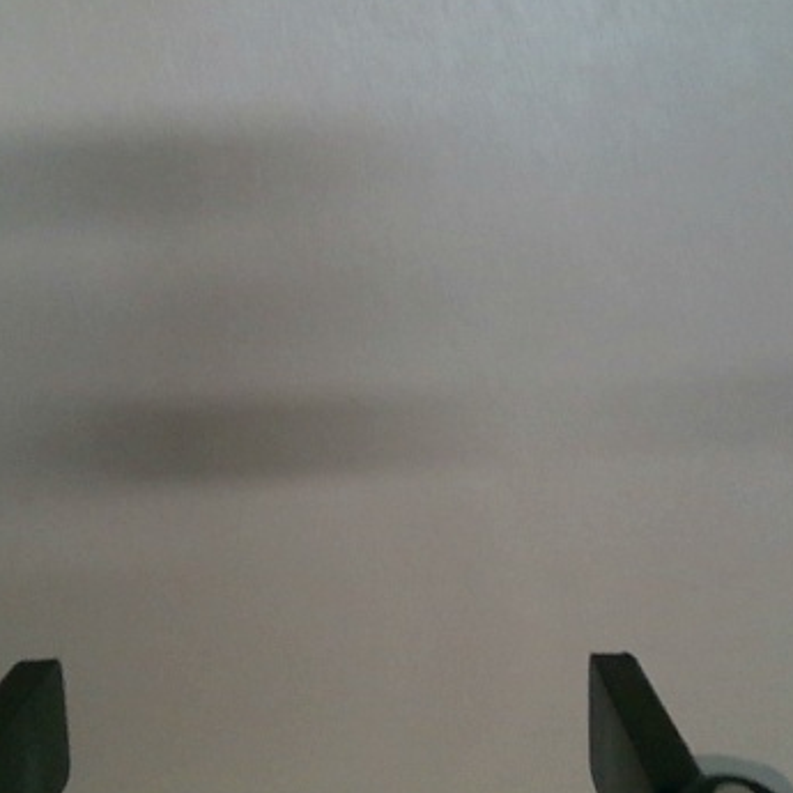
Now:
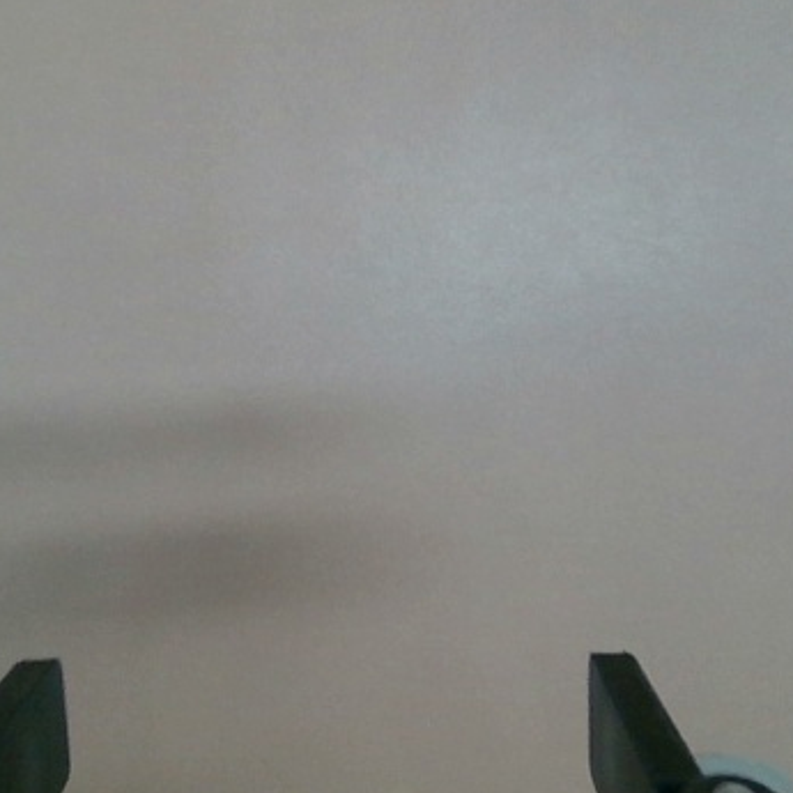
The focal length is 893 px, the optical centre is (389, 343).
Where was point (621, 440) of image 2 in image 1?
[789, 322]
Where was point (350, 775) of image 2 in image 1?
[356, 762]
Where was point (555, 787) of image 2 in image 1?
hidden
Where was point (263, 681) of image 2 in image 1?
[234, 646]
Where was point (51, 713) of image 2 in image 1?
on the gripper
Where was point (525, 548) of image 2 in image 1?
[624, 475]
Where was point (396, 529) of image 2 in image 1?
[434, 446]
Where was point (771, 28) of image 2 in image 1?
out of view
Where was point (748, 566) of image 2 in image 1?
out of view
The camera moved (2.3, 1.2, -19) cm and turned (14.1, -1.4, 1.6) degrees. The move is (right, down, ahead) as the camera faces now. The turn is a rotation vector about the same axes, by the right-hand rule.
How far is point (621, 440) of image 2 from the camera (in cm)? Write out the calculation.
In image 1: (789, 322)
Lens distortion: small
Without the rotation = (789, 322) rotated by (-14.1, 1.4, -1.6) degrees = (828, 534)
Disparity in x = 828 - 621 = 207 px
Pixels from centre = 828 - 389 = 439 px
Depth = (focal length * move right - pixels from centre * move ahead) / disparity = (893 * 2.3 - 439 * (-19)) / 207 = (2053.9 - (-8341)) / 207 = 10394.9 / 207 = 50.2 cm
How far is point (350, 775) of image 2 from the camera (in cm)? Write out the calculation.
In image 1: (356, 762)
Lens distortion: small
Without the rotation = (356, 762) rotated by (-14.1, 1.4, -1.6) degrees = (391, 1073)
Disparity in y = 1073 - 775 = 298 px
Pixels from centre = 1073 - 343 = 730 px
Depth = (focal length * move down - pixels from centre * move ahead) / disparity = (893 * 1.2 - 730 * (-19)) / 298 = (1071.6 - (-13870)) / 298 = 14941.6 / 298 = 50.1 cm
